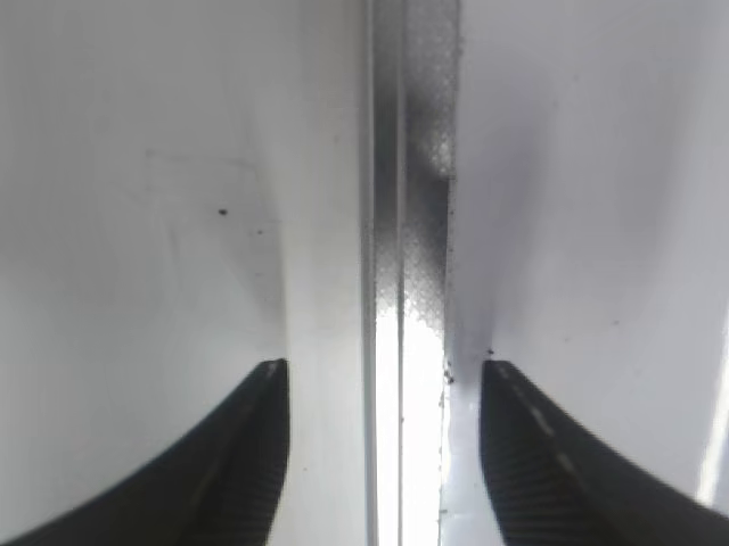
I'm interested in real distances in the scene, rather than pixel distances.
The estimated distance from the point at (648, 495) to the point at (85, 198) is 4.3 inches.
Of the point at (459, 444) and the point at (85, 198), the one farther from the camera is the point at (459, 444).
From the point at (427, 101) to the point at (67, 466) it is 4.6 inches.
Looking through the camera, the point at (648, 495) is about 2.8 inches away.
